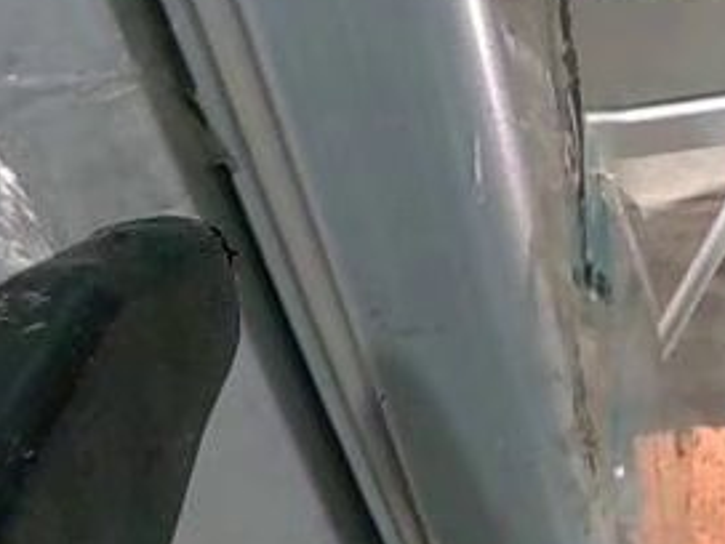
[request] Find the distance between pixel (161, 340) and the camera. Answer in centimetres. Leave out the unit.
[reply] 8.9
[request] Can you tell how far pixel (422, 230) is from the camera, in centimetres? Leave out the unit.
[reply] 14.1
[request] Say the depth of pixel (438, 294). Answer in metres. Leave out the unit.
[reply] 0.147
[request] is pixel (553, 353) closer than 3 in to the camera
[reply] No
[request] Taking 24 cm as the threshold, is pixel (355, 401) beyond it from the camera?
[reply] No
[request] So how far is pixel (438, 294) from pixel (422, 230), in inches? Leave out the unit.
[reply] 0.4
